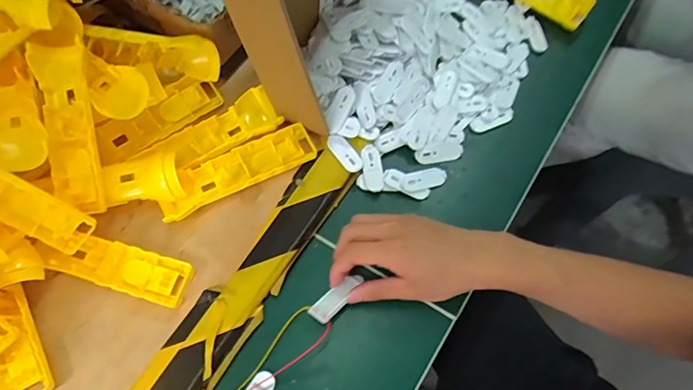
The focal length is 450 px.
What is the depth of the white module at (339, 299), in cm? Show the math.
Opposite edges: (315, 319), (360, 275)
True size ≈ 5.8 cm
Apparent size = sqrt((360 - 315)^2 + (319 - 275)^2) = 63 px
Depth = focal length * true size / apparent size = 450 * 5.8 / 63 = 41.4 cm
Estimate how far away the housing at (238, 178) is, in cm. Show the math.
Opposite edges: (159, 205), (310, 136)
True size ≈ 16.6 cm
Apparent size = sqrt((310 - 159)^2 + (205 - 136)^2) = 166 px
Depth = focal length * true size / apparent size = 450 * 16.6 / 166 = 45.0 cm
